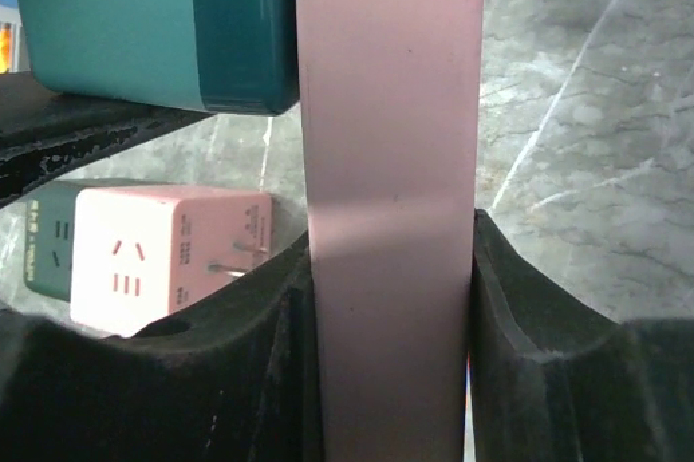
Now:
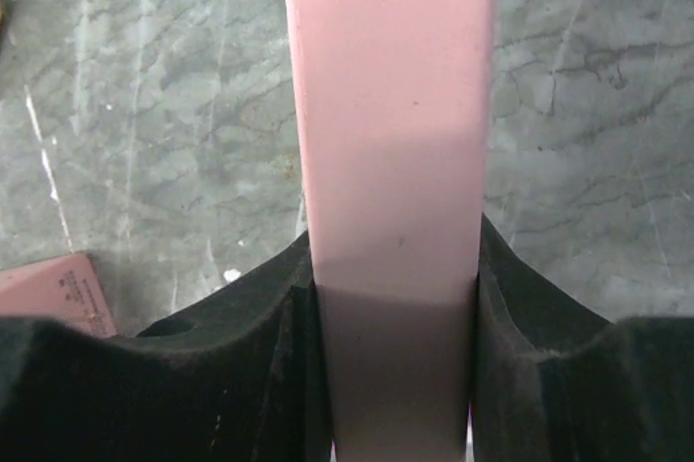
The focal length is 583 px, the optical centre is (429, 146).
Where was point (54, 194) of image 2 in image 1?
[266, 137]
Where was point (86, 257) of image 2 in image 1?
[270, 199]
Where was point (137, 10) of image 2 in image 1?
hidden
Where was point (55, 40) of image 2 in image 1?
hidden
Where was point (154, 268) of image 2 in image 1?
hidden
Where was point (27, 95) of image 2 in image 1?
hidden
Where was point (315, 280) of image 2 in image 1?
on the gripper
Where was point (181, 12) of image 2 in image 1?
hidden
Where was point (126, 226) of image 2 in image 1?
hidden
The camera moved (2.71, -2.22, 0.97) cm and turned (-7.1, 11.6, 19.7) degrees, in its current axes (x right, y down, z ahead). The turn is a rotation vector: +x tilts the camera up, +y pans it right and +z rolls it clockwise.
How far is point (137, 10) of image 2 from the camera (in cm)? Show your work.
In image 1: hidden, so can't triangulate
Depth ≈ 21.3 cm
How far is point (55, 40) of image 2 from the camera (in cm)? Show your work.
In image 1: hidden, so can't triangulate
Depth ≈ 22.9 cm
